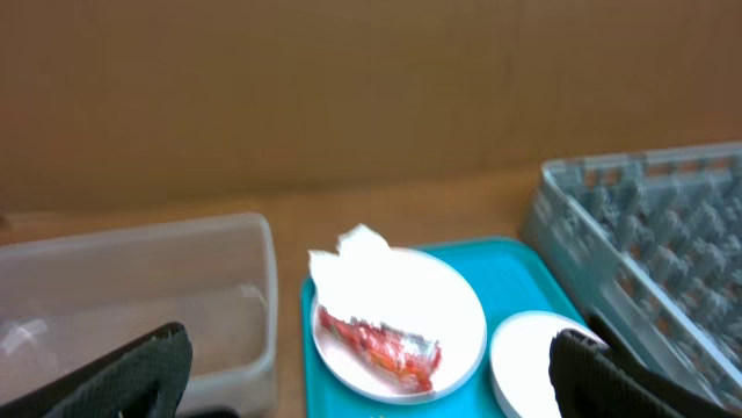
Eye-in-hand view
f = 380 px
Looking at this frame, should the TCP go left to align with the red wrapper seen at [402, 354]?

no

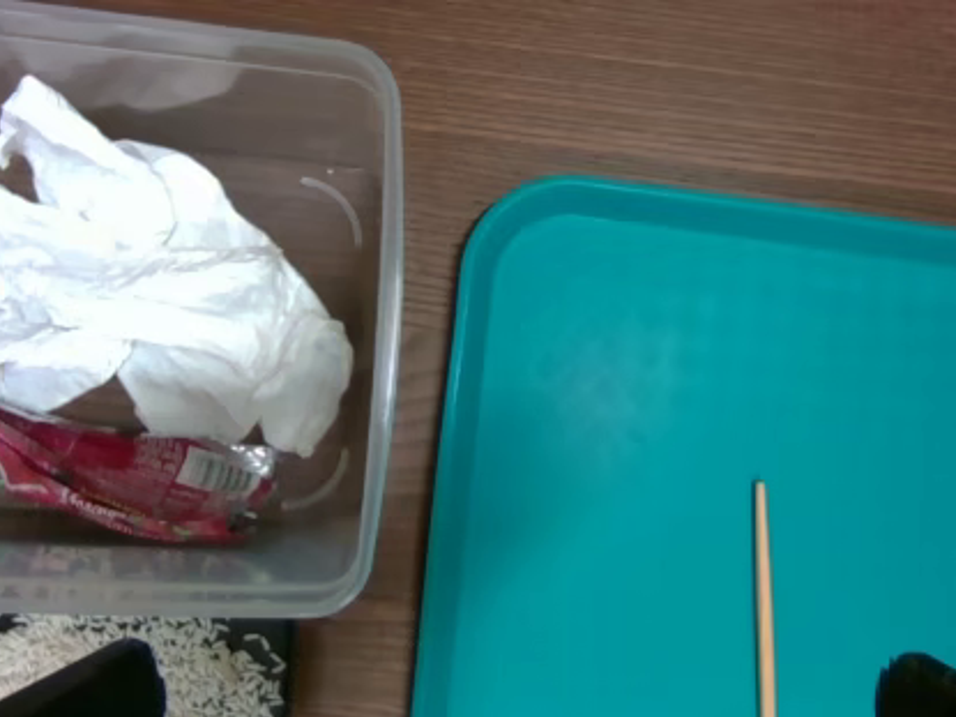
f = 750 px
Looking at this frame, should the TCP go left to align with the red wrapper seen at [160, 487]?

yes

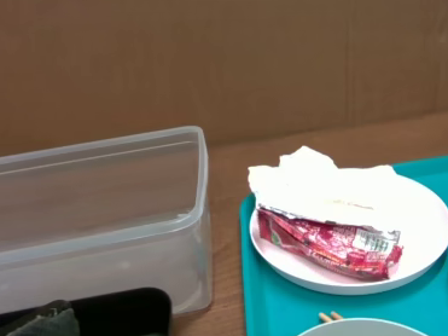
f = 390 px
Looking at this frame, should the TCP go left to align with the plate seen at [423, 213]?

no

